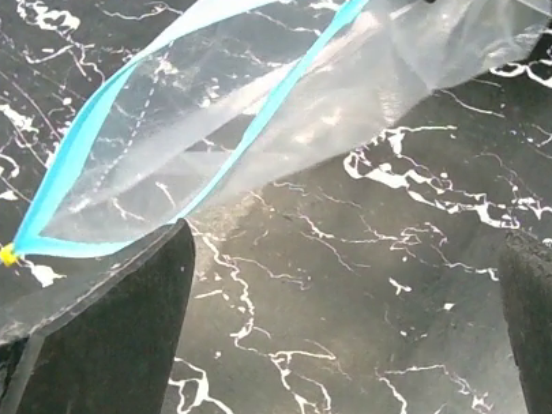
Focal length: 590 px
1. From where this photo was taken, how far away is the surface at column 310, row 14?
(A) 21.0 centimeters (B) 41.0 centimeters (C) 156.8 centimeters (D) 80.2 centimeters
A
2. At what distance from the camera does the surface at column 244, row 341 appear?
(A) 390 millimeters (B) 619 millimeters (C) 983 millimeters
A
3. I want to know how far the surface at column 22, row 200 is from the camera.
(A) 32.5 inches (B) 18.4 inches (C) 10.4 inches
B
